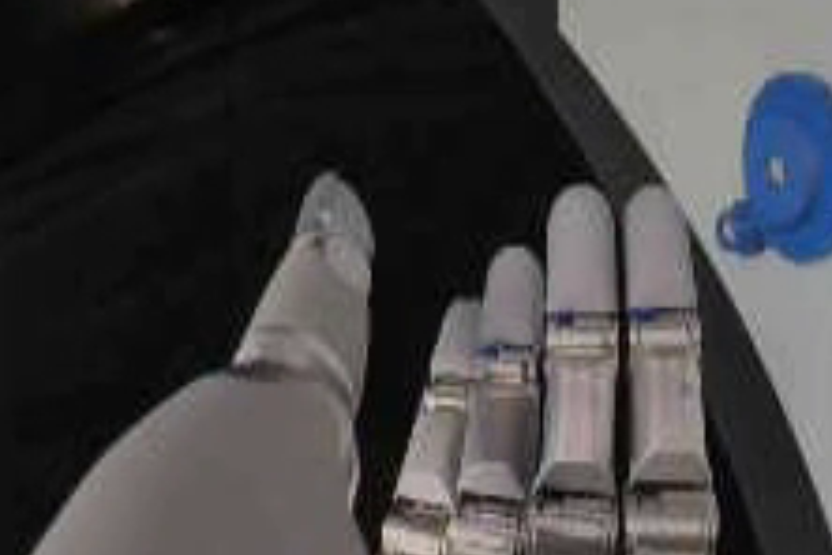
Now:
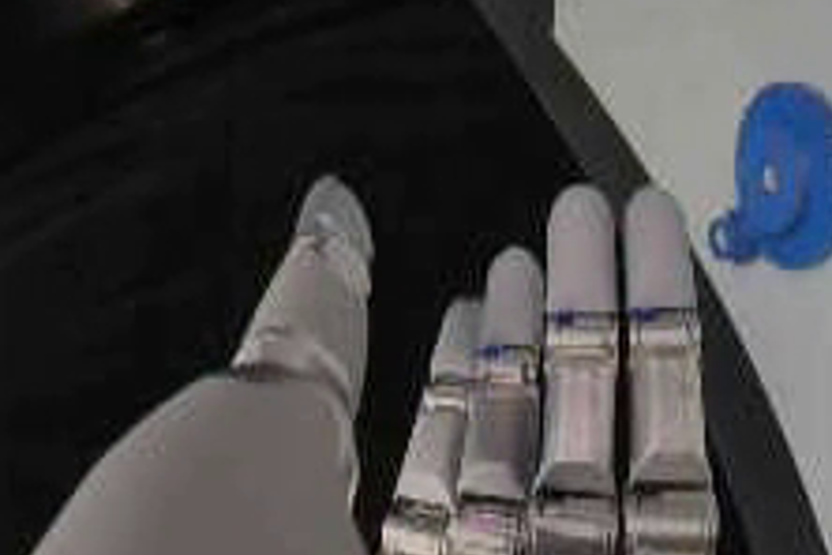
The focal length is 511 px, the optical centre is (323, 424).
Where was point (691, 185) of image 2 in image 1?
[698, 178]
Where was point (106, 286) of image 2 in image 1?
[108, 284]
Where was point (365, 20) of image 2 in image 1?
[367, 16]
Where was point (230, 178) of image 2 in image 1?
[232, 174]
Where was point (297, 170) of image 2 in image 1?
[299, 167]
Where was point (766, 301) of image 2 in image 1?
[773, 295]
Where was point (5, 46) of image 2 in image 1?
[6, 45]
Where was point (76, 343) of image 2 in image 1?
[79, 341]
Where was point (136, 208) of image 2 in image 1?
[138, 205]
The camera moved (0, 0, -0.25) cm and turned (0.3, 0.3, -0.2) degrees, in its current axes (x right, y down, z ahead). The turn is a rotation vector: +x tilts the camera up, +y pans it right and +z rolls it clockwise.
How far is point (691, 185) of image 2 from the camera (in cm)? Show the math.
Same point in image 1: (698, 178)
Lens distortion: too large to triangulate
Depth by eye ≈ 19.6 cm
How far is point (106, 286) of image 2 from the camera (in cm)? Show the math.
Same point in image 1: (108, 284)
Lens distortion: too large to triangulate
Depth by eye ≈ 93.9 cm
